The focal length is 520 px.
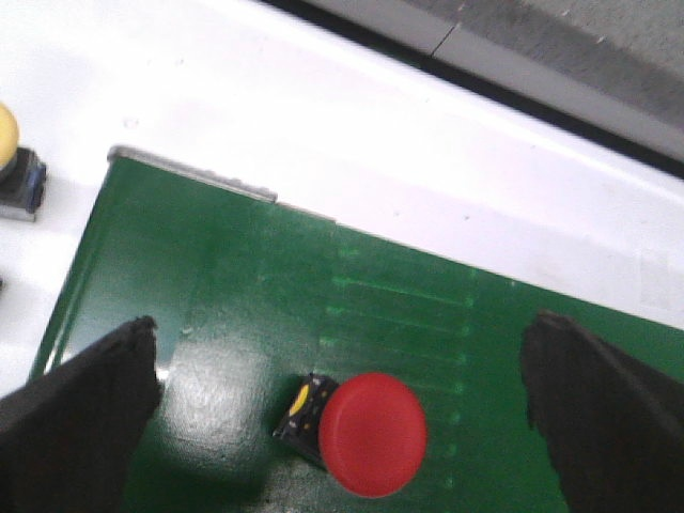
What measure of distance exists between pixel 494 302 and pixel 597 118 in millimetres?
223

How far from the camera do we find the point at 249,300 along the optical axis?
245mm

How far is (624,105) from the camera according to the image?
393 mm

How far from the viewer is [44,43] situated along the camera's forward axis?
31.2 cm

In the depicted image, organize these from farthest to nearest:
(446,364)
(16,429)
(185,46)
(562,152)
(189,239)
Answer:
1. (562,152)
2. (185,46)
3. (446,364)
4. (189,239)
5. (16,429)

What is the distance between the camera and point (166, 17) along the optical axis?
0.342 metres

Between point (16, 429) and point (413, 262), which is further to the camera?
point (413, 262)

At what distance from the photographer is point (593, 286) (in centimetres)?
39.4

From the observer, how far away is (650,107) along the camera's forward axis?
14.99 inches

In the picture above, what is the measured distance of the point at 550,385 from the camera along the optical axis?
0.310ft

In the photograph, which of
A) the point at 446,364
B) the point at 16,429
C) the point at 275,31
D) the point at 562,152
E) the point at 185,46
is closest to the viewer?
the point at 16,429

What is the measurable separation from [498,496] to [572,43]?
272 millimetres

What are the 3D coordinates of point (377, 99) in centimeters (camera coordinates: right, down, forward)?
(2.5, -9.6, 37.9)

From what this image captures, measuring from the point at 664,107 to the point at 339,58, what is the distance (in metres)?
0.235

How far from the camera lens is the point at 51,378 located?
75 millimetres

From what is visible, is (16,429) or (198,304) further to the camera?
(198,304)

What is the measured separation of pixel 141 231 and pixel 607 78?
1.037ft

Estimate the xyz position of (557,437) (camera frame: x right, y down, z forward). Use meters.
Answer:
(0.037, 0.036, 0.092)

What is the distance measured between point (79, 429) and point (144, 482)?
16.1 centimetres

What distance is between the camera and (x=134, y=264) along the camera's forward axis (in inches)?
9.16

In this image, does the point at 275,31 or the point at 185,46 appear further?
the point at 275,31

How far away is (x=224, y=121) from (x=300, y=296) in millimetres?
142

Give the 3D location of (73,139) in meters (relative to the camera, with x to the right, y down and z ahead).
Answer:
(-0.154, -0.053, 0.301)
